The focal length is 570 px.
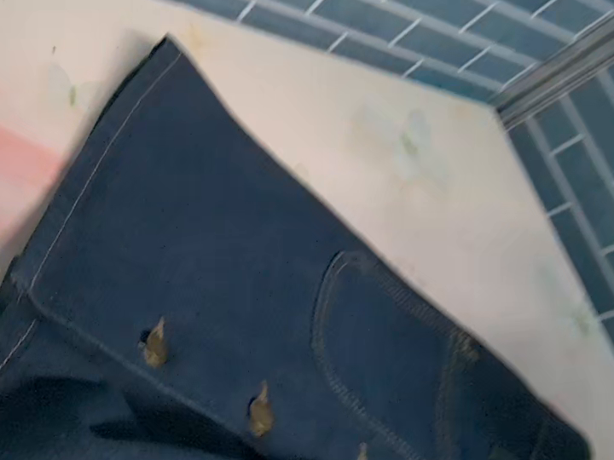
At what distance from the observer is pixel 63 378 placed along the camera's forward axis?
0.252 metres

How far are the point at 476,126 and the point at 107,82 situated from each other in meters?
0.514

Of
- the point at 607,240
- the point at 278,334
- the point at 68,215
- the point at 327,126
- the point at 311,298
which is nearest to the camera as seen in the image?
the point at 68,215

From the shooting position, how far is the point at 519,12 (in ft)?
2.418

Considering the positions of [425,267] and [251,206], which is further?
[425,267]

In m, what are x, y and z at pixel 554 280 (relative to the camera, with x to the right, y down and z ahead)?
(0.238, 0.049, 0.729)

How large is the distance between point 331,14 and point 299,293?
0.320 metres

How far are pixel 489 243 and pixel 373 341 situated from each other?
257 mm

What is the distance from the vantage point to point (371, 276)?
480 mm

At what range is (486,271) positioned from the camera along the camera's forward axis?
0.634 metres

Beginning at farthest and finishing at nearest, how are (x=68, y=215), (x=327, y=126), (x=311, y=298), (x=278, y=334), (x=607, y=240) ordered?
(x=607, y=240), (x=327, y=126), (x=311, y=298), (x=278, y=334), (x=68, y=215)

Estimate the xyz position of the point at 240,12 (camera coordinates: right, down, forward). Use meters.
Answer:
(-0.066, -0.194, 0.554)

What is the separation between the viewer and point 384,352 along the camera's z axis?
452 mm

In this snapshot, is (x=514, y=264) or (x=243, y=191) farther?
(x=514, y=264)

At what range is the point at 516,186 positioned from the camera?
2.546ft

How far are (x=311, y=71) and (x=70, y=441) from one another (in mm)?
435

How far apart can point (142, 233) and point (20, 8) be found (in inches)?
6.88

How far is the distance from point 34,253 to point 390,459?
0.262 metres

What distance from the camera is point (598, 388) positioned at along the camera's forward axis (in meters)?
0.684

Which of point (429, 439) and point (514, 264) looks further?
point (514, 264)

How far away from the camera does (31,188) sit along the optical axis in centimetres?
30.3

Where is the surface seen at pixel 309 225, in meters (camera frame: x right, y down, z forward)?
(-0.003, -0.003, 0.452)

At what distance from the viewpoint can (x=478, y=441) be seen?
18.99 inches
